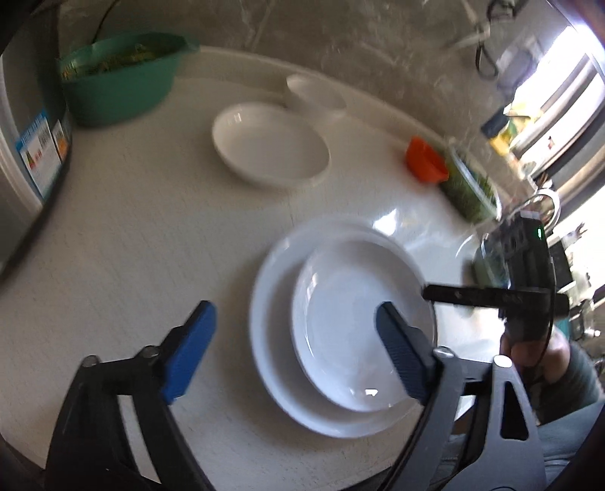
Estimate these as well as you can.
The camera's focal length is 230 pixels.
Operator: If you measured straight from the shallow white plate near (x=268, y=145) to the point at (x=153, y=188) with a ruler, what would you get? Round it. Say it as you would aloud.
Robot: Six inches
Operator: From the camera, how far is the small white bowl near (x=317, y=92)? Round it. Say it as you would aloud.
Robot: Sixteen inches
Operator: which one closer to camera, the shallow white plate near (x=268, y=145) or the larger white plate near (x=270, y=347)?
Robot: The larger white plate
